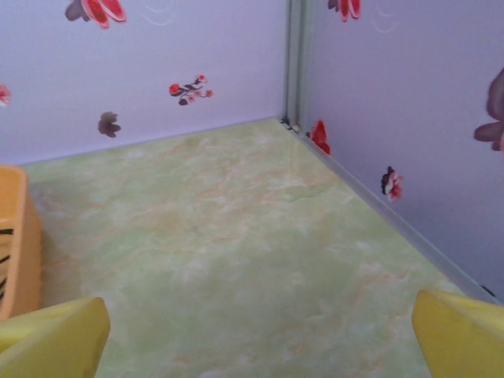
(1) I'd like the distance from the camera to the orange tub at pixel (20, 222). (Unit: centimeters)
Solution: 23.0cm
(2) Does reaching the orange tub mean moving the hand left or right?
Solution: left
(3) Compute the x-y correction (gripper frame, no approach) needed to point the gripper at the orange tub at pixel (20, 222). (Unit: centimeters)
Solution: left: 17.9cm, then down: 4.7cm
